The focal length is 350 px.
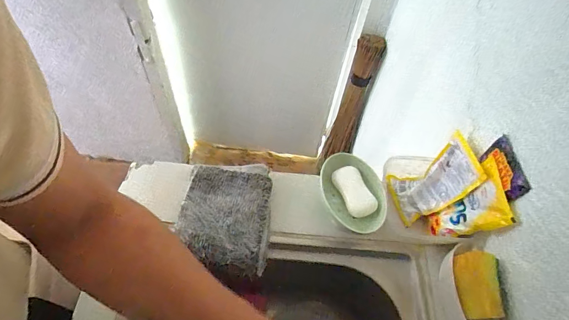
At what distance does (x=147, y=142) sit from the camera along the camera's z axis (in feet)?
4.166

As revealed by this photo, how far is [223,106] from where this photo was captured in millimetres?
1378

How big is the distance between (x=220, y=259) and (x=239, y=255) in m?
0.024

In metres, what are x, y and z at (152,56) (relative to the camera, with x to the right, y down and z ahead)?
(-0.365, -0.286, 0.959)

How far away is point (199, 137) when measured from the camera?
1486 mm

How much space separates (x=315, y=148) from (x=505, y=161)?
3.274 feet

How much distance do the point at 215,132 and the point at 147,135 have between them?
302 millimetres

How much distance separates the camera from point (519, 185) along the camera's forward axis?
397 mm

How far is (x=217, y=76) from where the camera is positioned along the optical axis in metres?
1.287

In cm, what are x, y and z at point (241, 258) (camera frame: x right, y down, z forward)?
(-5.5, 12.5, 44.1)

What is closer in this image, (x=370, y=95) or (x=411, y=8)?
(x=411, y=8)

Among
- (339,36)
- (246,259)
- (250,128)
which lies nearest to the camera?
(246,259)

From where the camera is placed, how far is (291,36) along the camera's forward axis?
3.384ft

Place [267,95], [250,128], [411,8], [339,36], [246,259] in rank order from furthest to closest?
[250,128], [267,95], [339,36], [411,8], [246,259]

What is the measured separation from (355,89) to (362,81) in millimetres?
44

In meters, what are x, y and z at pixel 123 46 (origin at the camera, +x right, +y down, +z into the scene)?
(-0.429, -0.303, 0.923)

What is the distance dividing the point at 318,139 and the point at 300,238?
0.901 m

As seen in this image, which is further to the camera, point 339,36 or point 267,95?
point 267,95

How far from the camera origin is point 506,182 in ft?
1.355

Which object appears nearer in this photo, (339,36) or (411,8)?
(411,8)

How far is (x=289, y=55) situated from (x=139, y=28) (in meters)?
0.448

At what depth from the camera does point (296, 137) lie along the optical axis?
1.404 meters

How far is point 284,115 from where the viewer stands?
1.345 meters
